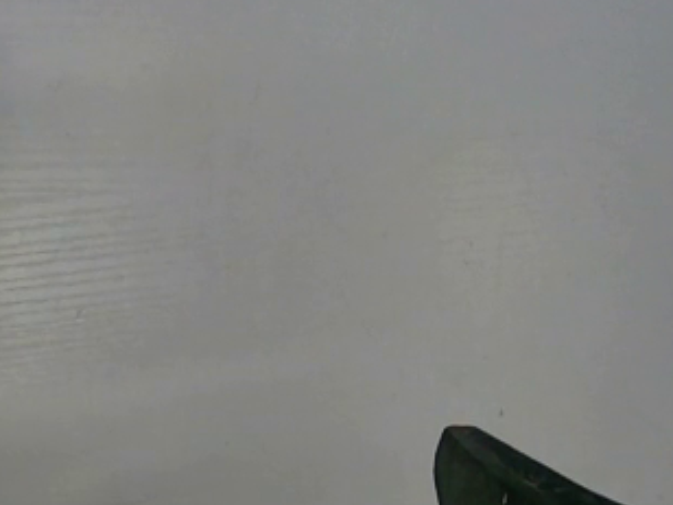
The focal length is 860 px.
The point at (398, 263) lies at roughly 36.3 centimeters from the camera.
Seen from the camera, the point at (650, 412) lies at a depth of 40.4 centimeters.
The z-distance from the camera to the point at (337, 95) is 36.1 centimeters.
In camera coordinates, the point at (123, 329) has a depth of 31.5 centimeters.
The distance of the point at (123, 329) from the point at (608, 86) is about 24.7 centimeters.
From where the picture was taken, the point at (154, 497) is about 31.2 centimeters away.
